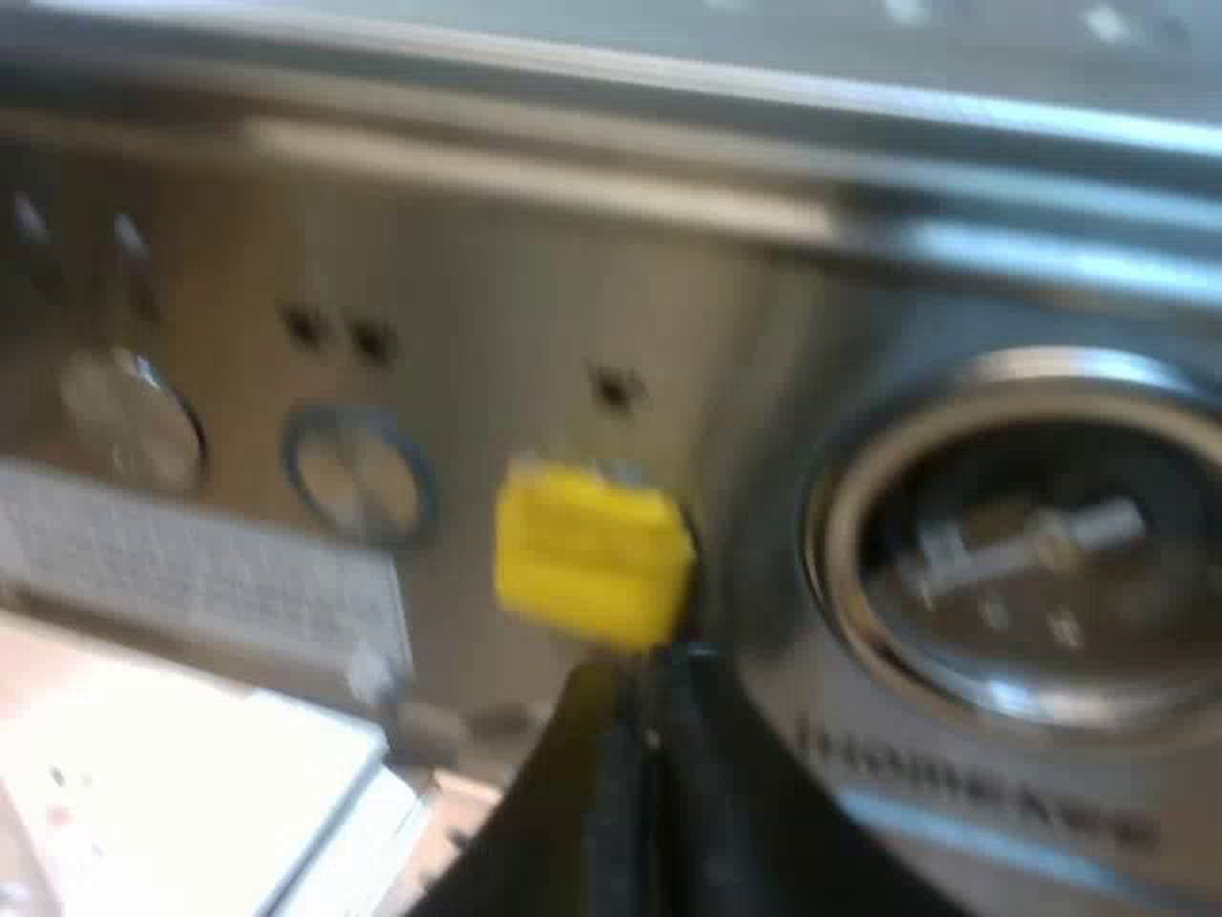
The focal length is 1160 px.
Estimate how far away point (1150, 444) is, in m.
0.104
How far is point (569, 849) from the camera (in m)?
0.085
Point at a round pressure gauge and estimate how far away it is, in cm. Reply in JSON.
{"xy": [1041, 554], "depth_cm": 11.6}
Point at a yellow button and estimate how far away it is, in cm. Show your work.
Location: (590, 541)
Edges: (495, 526), (689, 588)
Span in the image = sqrt((689 - 495)^2 + (588 - 526)^2) = 204 px
Physical span: about 2.3 cm
Distance from the camera = focal length * physical span / span in the image = 1160 * 2.3 / 204 = 13.1 cm
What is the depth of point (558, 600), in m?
0.132
